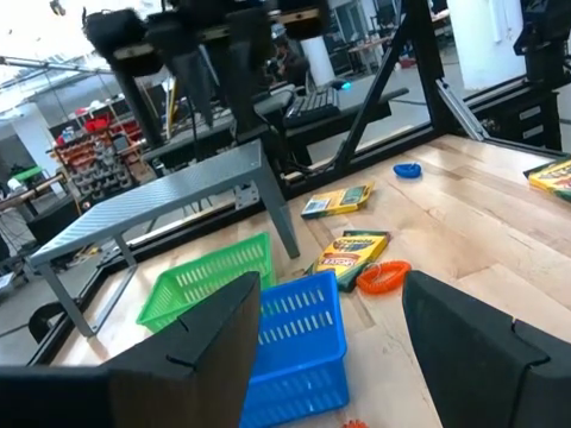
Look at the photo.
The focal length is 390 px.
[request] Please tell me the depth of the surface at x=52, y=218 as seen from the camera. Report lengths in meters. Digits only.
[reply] 3.80
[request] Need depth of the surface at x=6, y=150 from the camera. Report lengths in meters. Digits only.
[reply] 4.12
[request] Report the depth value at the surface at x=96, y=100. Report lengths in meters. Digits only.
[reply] 4.20
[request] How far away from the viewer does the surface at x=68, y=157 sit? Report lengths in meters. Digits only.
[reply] 4.19
